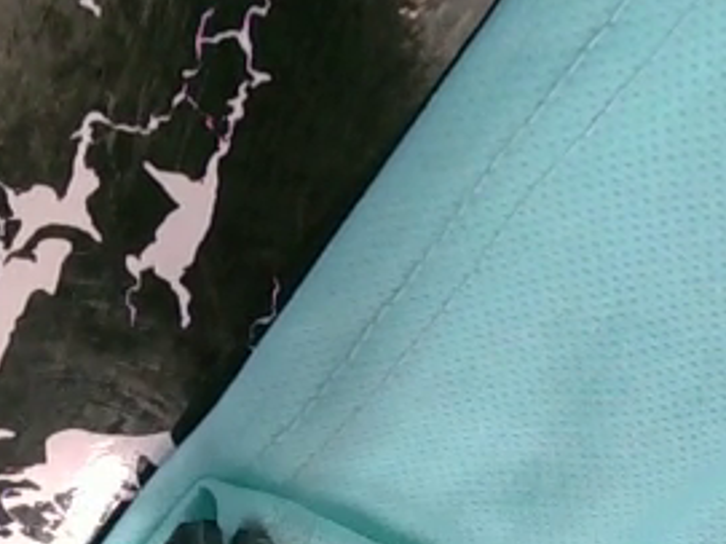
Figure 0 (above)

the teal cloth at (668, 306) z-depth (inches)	5.4
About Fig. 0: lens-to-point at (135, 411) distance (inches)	5.5
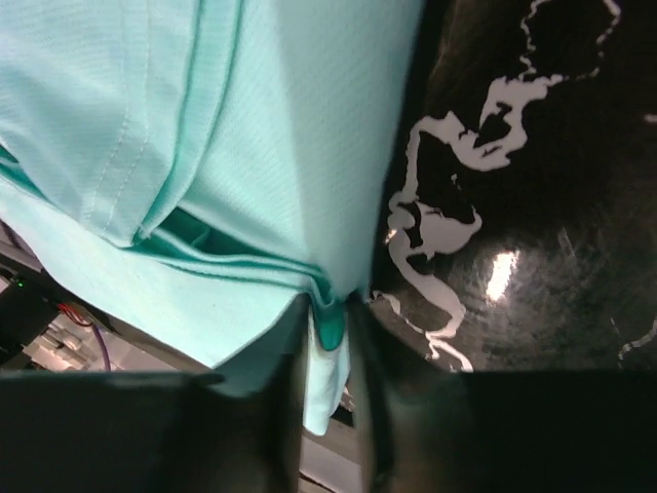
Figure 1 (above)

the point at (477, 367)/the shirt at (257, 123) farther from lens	point at (477, 367)
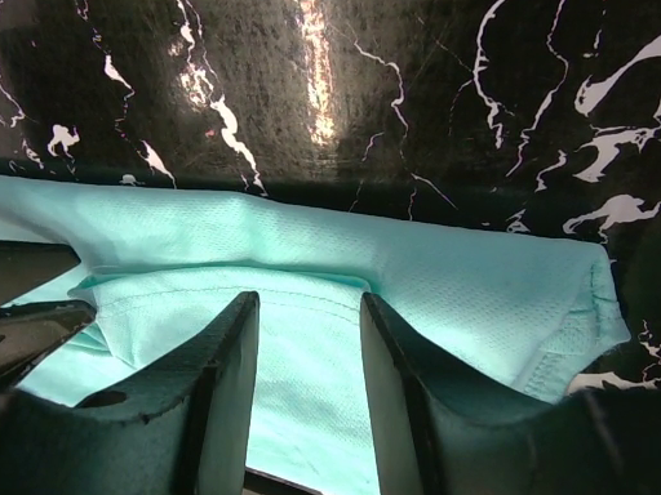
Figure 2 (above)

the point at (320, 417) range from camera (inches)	8.2
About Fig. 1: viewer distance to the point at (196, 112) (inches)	3.9
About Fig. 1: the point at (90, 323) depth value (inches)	20.4
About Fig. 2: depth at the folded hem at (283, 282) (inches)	7.0
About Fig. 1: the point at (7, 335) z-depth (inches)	17.3
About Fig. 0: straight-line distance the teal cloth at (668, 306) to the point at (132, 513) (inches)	3.1
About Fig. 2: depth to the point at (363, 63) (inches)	5.1
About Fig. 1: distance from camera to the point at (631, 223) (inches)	3.0
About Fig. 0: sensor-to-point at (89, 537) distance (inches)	6.0
